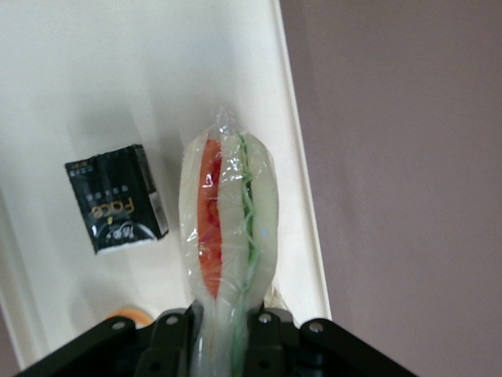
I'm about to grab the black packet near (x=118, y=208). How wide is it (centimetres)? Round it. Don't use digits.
five centimetres
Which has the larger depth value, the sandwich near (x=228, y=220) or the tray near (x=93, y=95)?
the tray
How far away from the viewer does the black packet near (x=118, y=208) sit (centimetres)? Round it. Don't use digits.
twenty-two centimetres
